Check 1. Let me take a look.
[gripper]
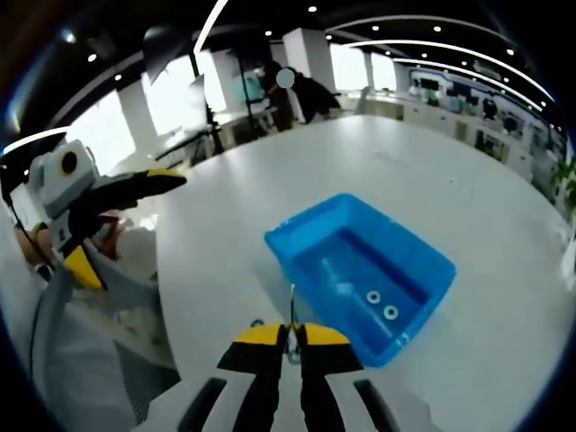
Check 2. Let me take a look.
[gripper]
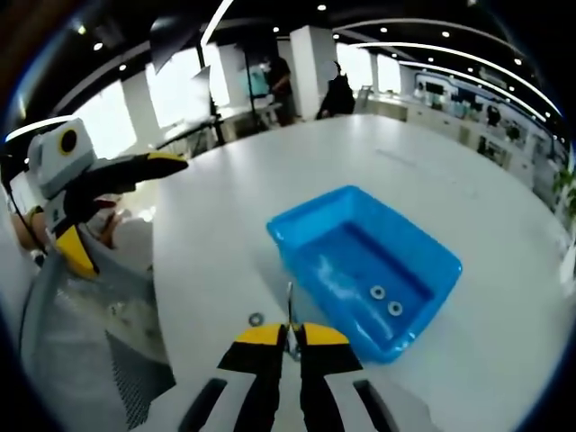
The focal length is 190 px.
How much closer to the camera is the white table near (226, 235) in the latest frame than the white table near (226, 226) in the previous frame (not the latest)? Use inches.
1.8in

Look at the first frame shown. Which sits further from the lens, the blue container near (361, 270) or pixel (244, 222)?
pixel (244, 222)

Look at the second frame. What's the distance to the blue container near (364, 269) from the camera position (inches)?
7.8in

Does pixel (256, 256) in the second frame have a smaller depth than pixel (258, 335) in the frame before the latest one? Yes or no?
no

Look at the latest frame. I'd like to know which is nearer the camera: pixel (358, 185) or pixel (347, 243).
pixel (347, 243)

